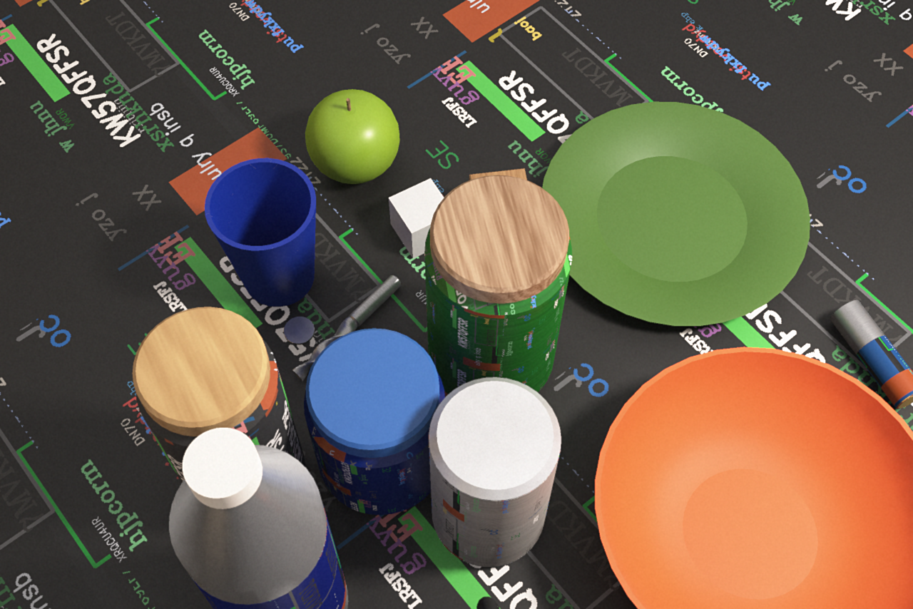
1. I wonder if the can at x=492, y=469 is further away from the camera than the bowl at x=758, y=488. (Y/N)
N
2. Please give distance of the bowl at x=758, y=488 from the can at x=492, y=469.
The bowl at x=758, y=488 and the can at x=492, y=469 sit about 20.3 cm from each other.
3. What is the Euclidean distance between the point at x=175, y=565 and the point at x=785, y=65?
The Euclidean distance from the point at x=175, y=565 to the point at x=785, y=65 measures 54.8 cm.
4. Report the point-to-point distance between the jar at x=373, y=419 and the point at x=705, y=290.
The real-world distance between the jar at x=373, y=419 and the point at x=705, y=290 is approximately 25.9 cm.
5. Let me know the depth of the point at x=705, y=290.
From the viewpoint of this photo, the point at x=705, y=290 is 74.3 cm away.
6. Say the depth of the jar at x=373, y=419.
In this image, the depth of the jar at x=373, y=419 is roughly 59.8 cm.
